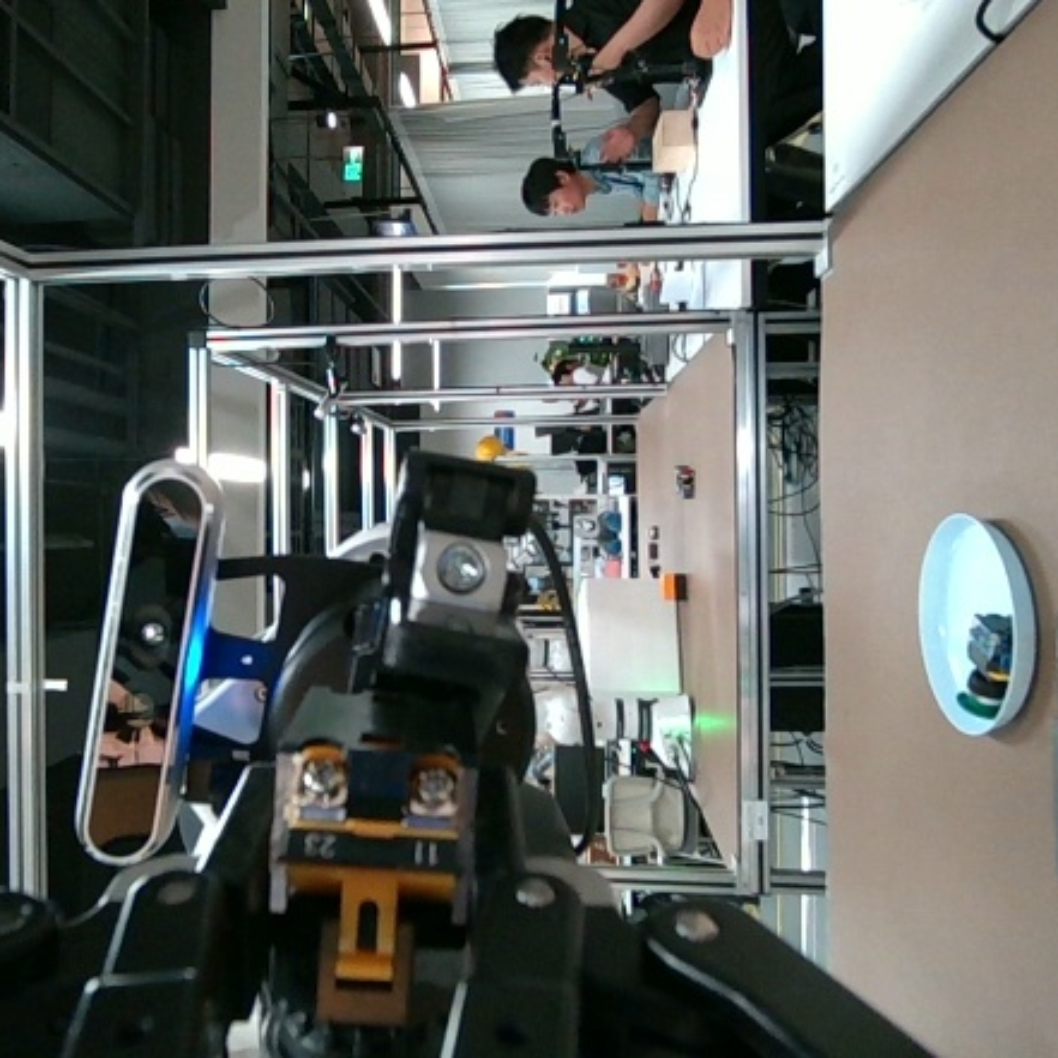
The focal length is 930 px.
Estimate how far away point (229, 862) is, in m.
0.127
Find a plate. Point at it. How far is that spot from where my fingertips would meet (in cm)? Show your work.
Where the fingertips would meet: pixel (383, 824), depth ≈ 16.4 cm
Plate: pixel (975, 584), depth ≈ 76.6 cm
Ahead = object depth − fingertip depth = 76.6 − 16.4 = 60.2 cm
Right of the fingertips ≈ 45.1 cm
Down from the fingertips ≈ 2.2 cm
Total distance = √(ahead² + right² + down²) = √(60.2² + 45.1² + 2.2²) = 75.3 cm
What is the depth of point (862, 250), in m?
1.096
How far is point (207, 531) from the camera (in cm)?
28.4
